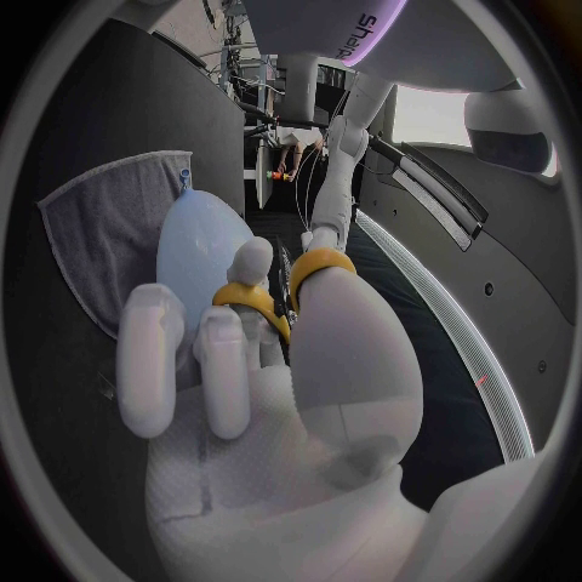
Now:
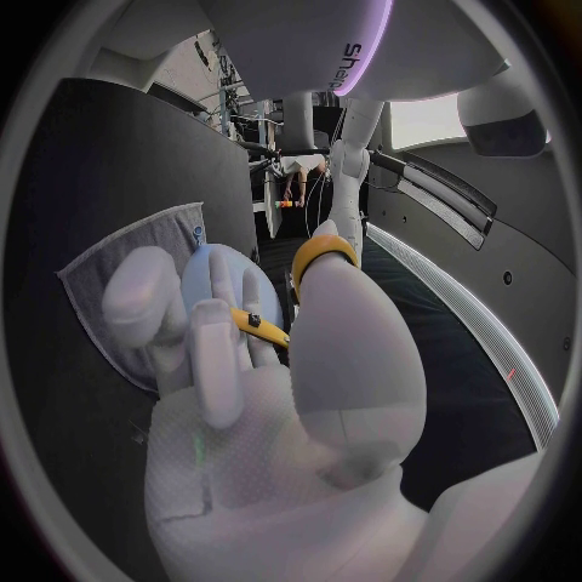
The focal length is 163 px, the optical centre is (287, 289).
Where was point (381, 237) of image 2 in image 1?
[369, 225]
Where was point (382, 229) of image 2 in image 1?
[371, 218]
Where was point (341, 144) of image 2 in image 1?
[341, 120]
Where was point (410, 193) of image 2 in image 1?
[404, 183]
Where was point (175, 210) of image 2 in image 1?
[162, 154]
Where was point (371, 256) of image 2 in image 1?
[357, 242]
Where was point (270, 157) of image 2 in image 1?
[267, 122]
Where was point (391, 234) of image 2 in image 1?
[379, 224]
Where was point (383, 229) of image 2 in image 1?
[372, 219]
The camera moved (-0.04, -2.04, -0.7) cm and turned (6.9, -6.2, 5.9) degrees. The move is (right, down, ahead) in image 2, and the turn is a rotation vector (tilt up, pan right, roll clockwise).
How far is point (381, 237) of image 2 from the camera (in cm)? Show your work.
In image 1: (369, 225)
Lens distortion: too large to triangulate
Estimated depth: about 227.4 cm
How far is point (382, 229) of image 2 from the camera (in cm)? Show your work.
In image 1: (371, 218)
Lens distortion: too large to triangulate
Estimated depth: about 227.1 cm
